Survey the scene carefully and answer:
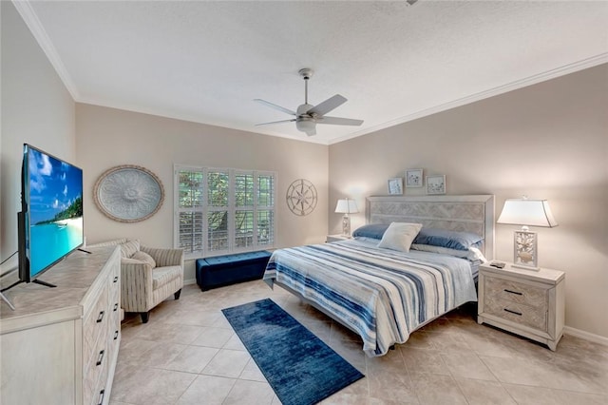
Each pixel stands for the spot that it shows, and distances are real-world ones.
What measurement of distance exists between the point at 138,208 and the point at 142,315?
161 centimetres

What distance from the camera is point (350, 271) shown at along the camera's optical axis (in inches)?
99.9

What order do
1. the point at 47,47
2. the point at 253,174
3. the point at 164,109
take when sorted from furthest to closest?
the point at 253,174
the point at 164,109
the point at 47,47

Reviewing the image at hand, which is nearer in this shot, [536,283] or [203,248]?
[536,283]

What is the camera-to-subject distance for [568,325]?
8.70ft

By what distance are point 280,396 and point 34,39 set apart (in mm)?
3393

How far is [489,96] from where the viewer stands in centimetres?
320

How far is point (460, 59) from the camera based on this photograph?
8.09ft

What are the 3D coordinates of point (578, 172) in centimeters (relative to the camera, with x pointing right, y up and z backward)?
(284, 31, -259)

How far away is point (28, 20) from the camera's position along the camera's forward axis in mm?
1860

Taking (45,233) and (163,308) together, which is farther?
(163,308)

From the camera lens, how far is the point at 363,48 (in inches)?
89.6

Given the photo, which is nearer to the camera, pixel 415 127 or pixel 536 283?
pixel 536 283

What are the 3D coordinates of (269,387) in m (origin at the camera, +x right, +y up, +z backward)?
(-0.26, -1.41, -1.90)

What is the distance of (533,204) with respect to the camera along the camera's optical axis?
8.34 feet

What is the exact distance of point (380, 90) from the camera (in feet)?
10.4

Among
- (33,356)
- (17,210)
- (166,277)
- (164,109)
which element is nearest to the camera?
(33,356)

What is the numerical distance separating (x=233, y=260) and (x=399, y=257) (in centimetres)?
257

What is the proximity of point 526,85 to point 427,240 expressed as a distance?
2.13 m

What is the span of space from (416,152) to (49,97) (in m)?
4.57

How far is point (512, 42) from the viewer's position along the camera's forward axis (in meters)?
2.20

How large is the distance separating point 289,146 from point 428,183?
278cm

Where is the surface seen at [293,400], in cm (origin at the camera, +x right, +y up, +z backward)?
(-8, -141, -178)
